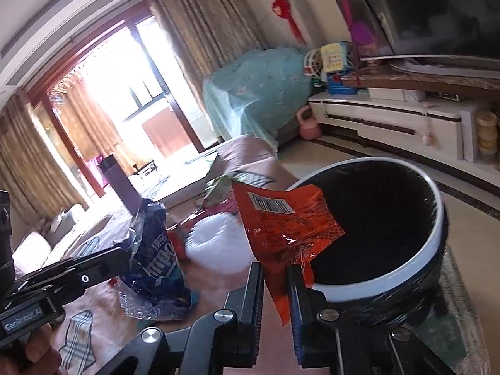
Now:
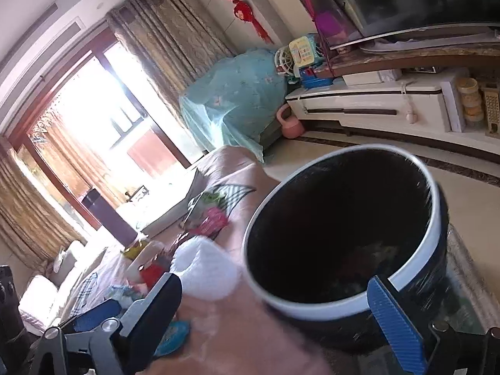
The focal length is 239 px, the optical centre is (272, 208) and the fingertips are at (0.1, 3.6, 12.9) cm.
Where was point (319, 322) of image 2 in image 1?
[324, 303]
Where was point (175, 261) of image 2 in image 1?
[194, 233]
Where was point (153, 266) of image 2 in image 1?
[170, 234]
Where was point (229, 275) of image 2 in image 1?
[246, 253]
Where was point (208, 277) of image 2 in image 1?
[225, 252]
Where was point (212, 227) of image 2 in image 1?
[231, 208]
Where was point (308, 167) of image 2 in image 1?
[330, 168]
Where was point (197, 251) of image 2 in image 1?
[222, 226]
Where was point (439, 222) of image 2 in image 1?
[439, 236]
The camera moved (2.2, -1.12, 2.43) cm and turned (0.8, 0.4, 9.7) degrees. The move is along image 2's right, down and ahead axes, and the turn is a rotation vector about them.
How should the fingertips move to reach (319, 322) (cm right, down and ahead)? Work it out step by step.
Same point in image 1: (324, 303)
Lens distortion: too large to triangulate
Depth ≈ 16.1 cm
Right of the camera ≈ 3.5 cm
Down from the camera ≈ 8.5 cm
Offset = (right, down, depth) - fingertips = (3.5, 8.5, 16.1) - (0.1, 3.6, 12.9) = (3.4, 4.9, 3.2) cm
Would closing now pinch that exact spot? no
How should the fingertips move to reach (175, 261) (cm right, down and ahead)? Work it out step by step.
Same point in image 1: (194, 233)
Lens distortion: too large to triangulate
Depth ≈ 26.0 cm
Right of the camera ≈ -11.4 cm
Down from the camera ≈ 6.3 cm
Offset = (right, down, depth) - fingertips = (-11.4, 6.3, 26.0) - (0.1, 3.6, 12.9) = (-11.5, 2.7, 13.1) cm
Would closing now pinch that exact spot? no
